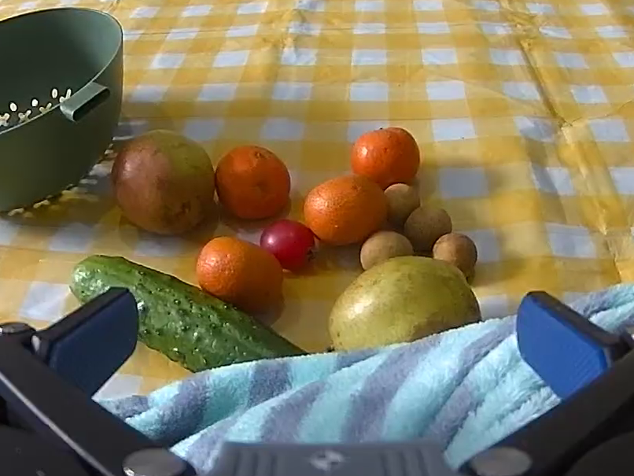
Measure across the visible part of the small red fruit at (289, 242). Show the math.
True size ≈ 2.9 cm
Edge pixels: (270, 225), (309, 259)
Apparent size = √((309 − 270)² + (259 − 225)²) = 52 px
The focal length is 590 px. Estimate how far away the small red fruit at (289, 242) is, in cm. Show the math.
Depth = focal length × true size / apparent size = 590 × 2.9 / 52 = 32.9 cm
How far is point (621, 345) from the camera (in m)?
0.090
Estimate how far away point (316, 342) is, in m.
0.293
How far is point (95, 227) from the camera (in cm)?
36.7
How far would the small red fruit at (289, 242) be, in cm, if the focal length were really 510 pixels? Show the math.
Depth = focal length × true size / apparent size = 510 × 2.9 / 52 = 28.4 cm
